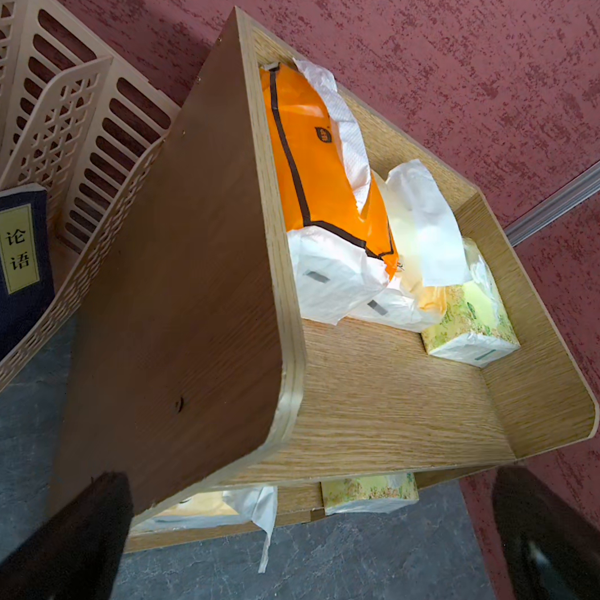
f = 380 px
Fingertips to the yellow label, what's the distance? Measure in centimetres. No need to be exact. Answer in a sentence.
=> Distance from the claw tips to the yellow label is estimated at 38 cm.
Are my fingertips within 55 cm of the pale yellow-green tissue box near x=376, y=493?
=> Yes
